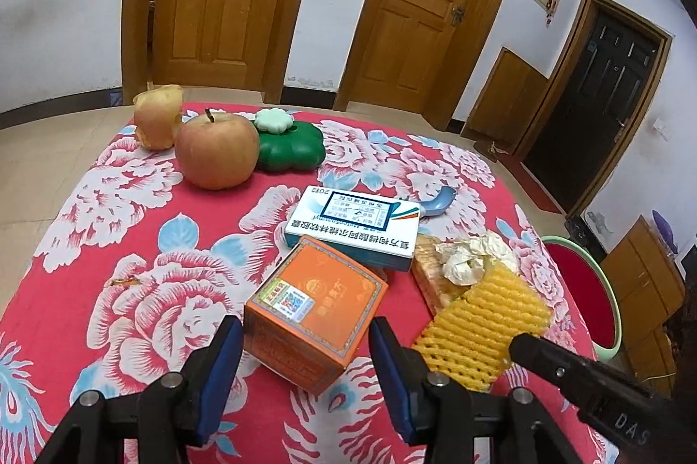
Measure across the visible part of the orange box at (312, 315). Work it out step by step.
Physical size ≈ 4.2 cm
Endpoints: (262, 284), (360, 344)
Size in the image = √((360 - 262)² + (344 - 284)²) = 115 px
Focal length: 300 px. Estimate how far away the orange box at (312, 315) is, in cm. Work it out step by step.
Distance = focal length × physical size / size in the image = 300 × 4.2 / 115 = 11.0 cm
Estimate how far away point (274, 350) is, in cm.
11.5
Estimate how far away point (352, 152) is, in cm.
33.6
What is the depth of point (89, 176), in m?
0.226
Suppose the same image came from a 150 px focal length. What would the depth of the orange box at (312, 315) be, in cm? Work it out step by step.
Distance = focal length × physical size / size in the image = 150 × 4.2 / 115 = 5.5 cm
